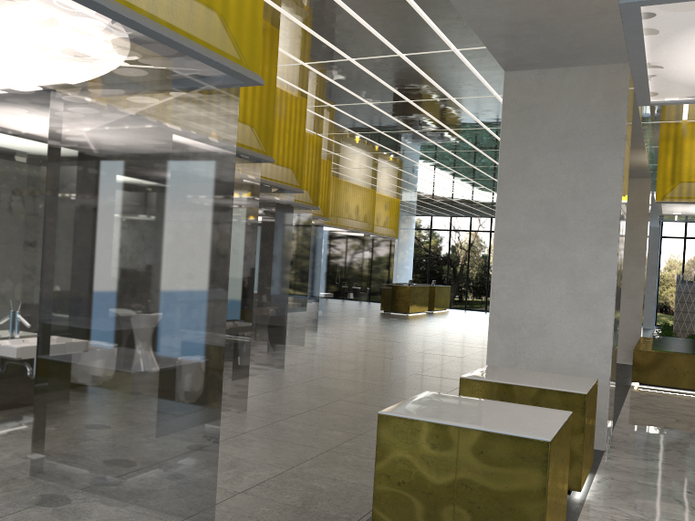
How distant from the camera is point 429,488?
650 cm

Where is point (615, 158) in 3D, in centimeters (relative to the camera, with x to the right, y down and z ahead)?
(358, -141, 1197)

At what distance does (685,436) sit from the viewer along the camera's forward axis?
45.0 ft

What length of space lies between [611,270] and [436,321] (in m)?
26.5

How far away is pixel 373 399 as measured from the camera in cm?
1431

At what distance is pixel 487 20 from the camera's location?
9.96 meters

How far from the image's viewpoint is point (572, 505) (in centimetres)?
886

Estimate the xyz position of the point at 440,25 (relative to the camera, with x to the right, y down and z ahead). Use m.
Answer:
(1.29, -3.41, 11.93)

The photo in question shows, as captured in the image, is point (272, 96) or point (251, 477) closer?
point (251, 477)

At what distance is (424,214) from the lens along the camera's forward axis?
52367 mm

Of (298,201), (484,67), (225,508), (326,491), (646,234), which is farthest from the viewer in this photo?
(646,234)

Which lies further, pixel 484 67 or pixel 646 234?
pixel 646 234

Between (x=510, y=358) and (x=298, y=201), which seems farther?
(x=298, y=201)

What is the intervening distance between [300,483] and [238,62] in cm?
448

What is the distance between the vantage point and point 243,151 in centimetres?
1109

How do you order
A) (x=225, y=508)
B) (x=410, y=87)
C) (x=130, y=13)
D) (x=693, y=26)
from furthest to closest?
1. (x=410, y=87)
2. (x=225, y=508)
3. (x=693, y=26)
4. (x=130, y=13)

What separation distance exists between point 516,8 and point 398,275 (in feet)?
135

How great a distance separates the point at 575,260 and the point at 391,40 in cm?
427

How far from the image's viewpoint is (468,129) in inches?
810

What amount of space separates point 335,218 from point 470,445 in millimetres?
26309

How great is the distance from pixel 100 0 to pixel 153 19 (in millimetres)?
640

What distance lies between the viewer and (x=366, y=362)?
1968 centimetres

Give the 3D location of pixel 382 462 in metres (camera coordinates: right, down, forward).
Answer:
(0.26, 1.65, 6.62)
